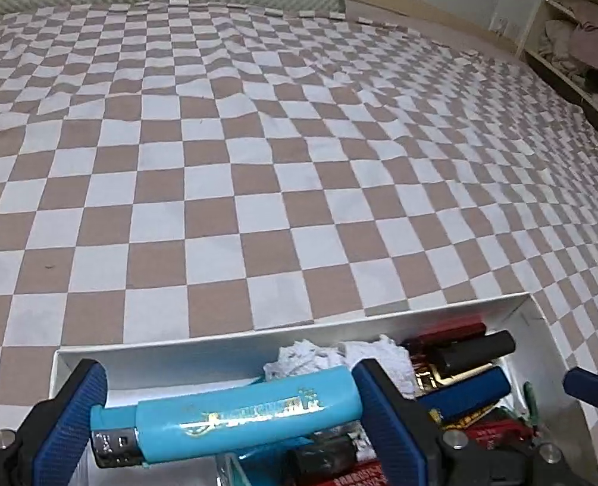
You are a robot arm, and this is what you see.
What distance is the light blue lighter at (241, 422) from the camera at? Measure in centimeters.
9.1 centimeters.

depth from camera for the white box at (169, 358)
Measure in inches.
Its depth is about 6.1 inches.

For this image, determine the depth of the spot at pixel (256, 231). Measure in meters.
Maybe 0.269 meters.

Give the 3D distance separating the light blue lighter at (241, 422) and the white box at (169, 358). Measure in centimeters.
Close to 7.6 centimeters.

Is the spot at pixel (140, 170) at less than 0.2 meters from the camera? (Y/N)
N

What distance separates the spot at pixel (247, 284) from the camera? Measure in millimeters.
Roughly 239 millimeters from the viewpoint.

